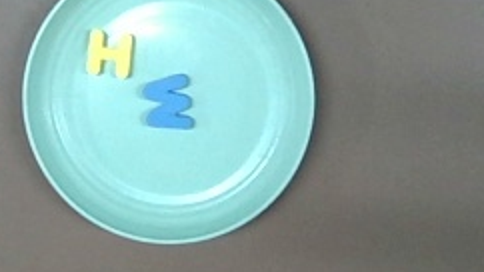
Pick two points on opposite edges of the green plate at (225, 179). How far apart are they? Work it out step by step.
Physical span ~ 20.1 cm
Edge pixels: (23, 99), (315, 99)
Span in the image = 315 - 23 = 292 px
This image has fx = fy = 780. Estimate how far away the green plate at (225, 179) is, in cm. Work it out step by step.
Distance from the camera = focal length * physical span / span in the image = 780 * 20.1 / 292 = 53.7 cm
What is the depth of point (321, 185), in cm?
55.5
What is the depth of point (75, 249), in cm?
58.0
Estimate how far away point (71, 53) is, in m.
0.546
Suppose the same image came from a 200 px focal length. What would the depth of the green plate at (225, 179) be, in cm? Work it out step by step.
Distance from the camera = focal length * physical span / span in the image = 200 * 20.1 / 292 = 13.8 cm
